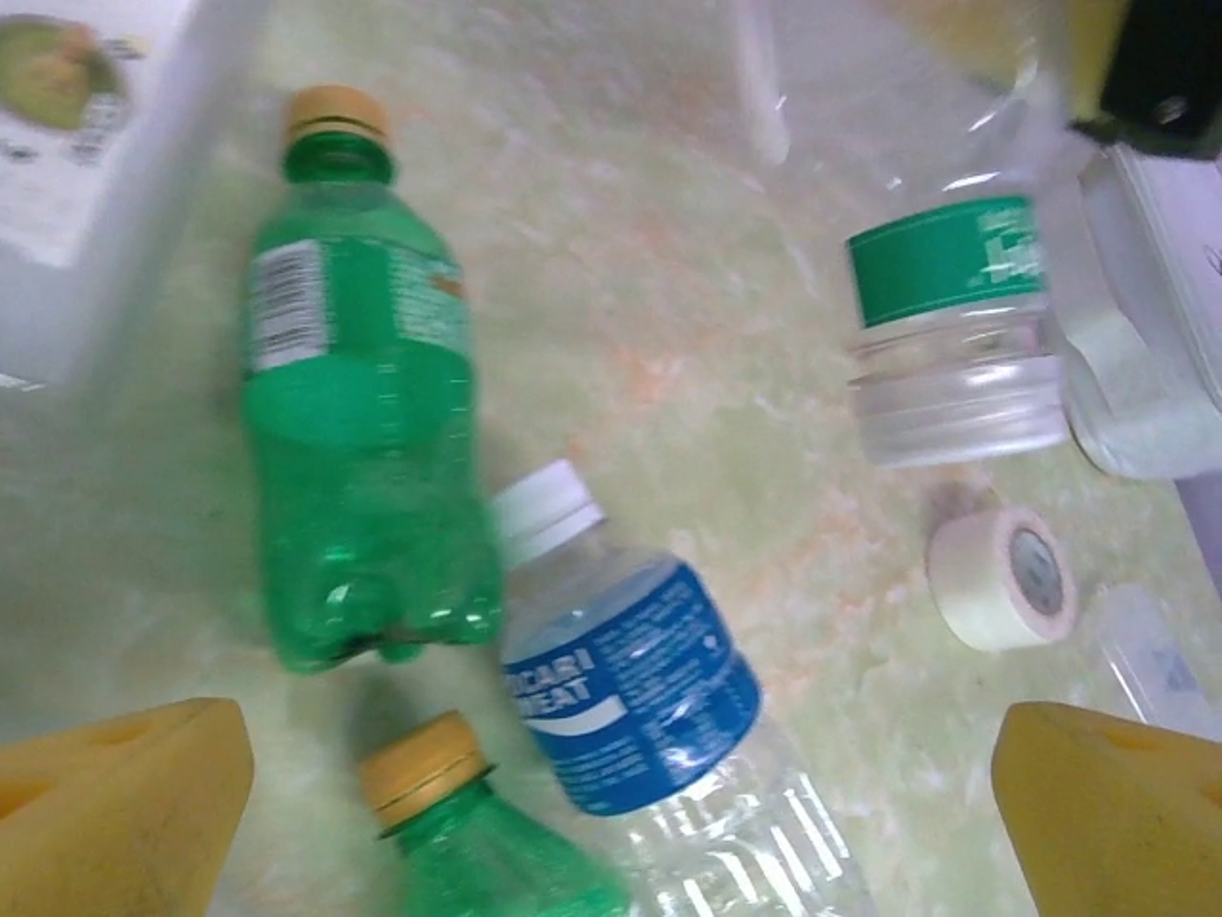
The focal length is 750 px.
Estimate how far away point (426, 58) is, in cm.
29.3
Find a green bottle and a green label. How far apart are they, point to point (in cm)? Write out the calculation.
Green bottle: pixel (354, 440), depth ~ 17.1 cm
Green label: pixel (932, 262), depth ~ 14.1 cm
Difference across the image ~ 12.3 cm
Depth difference = 17.1 - 14.1 = 3.0 cm
Total distance = sqrt(difference across the image**2 + depth difference**2) = sqrt(12.3**2 + 3.0**2) = 12.7 cm
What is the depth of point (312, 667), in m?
0.170
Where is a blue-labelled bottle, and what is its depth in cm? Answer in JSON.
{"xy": [631, 709], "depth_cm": 18.5}
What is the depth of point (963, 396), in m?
0.140
